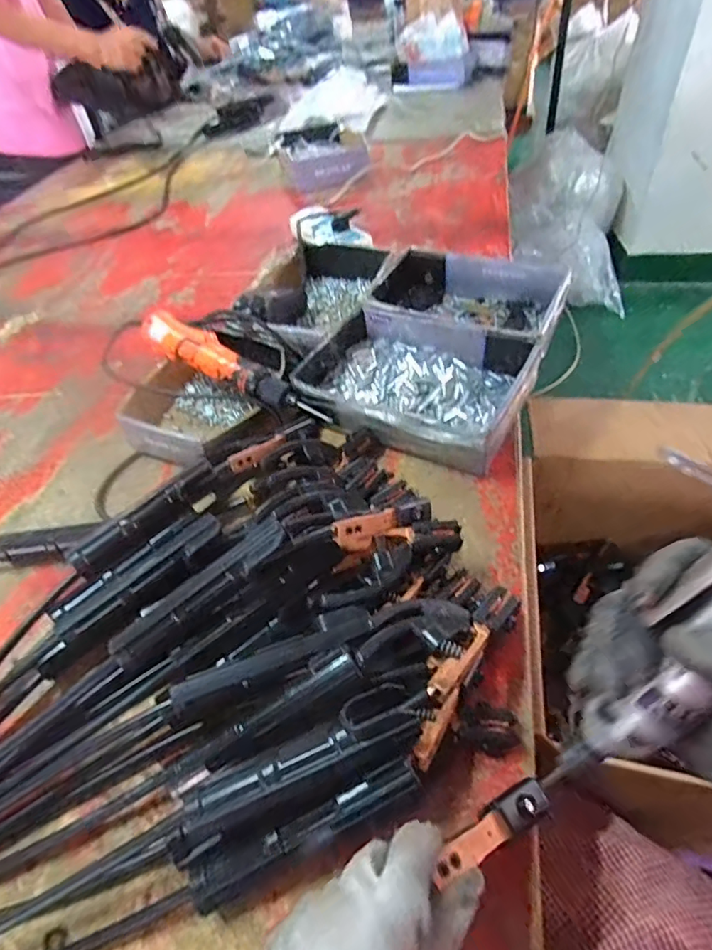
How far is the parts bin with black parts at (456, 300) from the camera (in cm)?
72.5
